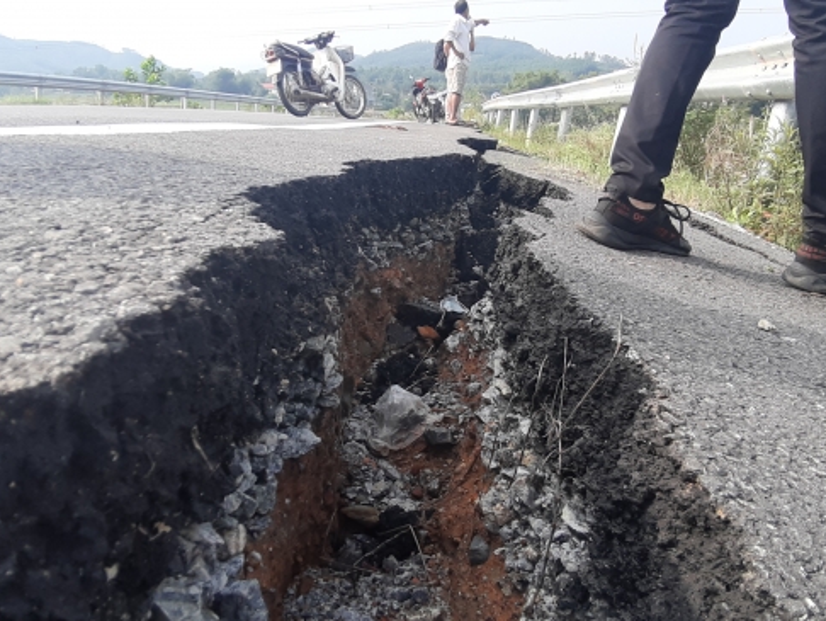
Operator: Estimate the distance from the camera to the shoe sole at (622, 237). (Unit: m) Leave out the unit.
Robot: 2.11
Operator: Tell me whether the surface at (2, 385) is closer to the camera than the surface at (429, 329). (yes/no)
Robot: yes
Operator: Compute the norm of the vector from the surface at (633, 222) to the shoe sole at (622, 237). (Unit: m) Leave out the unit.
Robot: 0.05
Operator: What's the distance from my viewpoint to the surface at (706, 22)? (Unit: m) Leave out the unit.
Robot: 1.97
